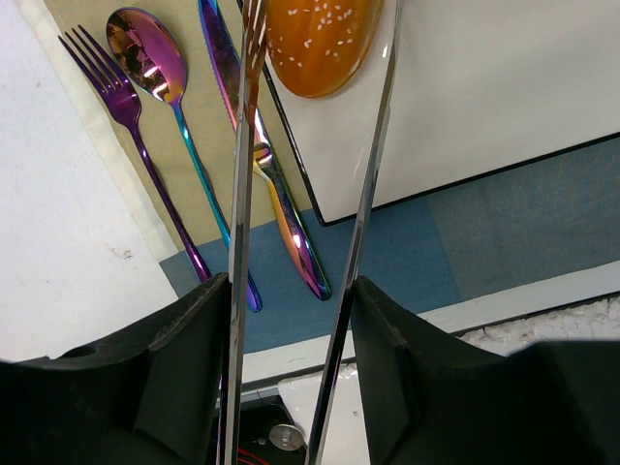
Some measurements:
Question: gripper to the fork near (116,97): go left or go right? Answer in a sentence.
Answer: With the gripper as reference, the fork near (116,97) sits to the left.

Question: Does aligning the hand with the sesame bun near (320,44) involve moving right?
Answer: yes

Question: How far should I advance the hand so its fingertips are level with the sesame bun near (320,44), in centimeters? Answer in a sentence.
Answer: The sesame bun near (320,44) lies ahead of the gripper tips, along the gripper axis, by 9.1 cm.

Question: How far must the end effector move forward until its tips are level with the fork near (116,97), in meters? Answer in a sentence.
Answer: The approach-axis offset between the TCP and the fork near (116,97) is 0.144 m.

